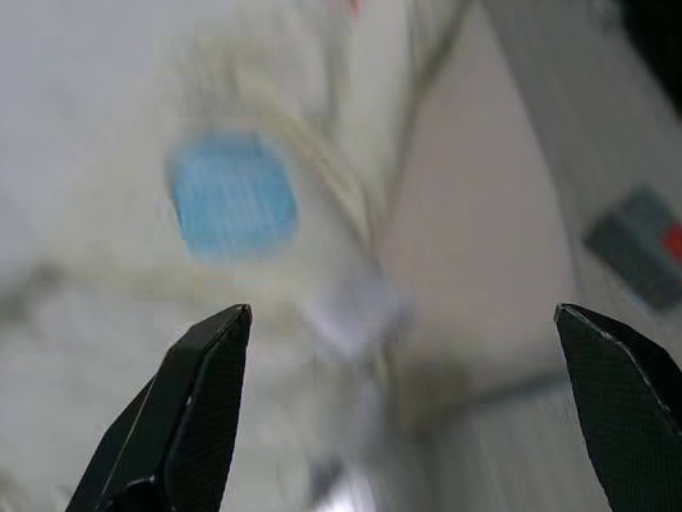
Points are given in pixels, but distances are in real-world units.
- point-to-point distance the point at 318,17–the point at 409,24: 8.5 centimeters
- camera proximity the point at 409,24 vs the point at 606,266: the point at 409,24
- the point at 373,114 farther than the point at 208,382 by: 37.9 centimeters
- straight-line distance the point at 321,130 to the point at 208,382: 38.3 centimeters
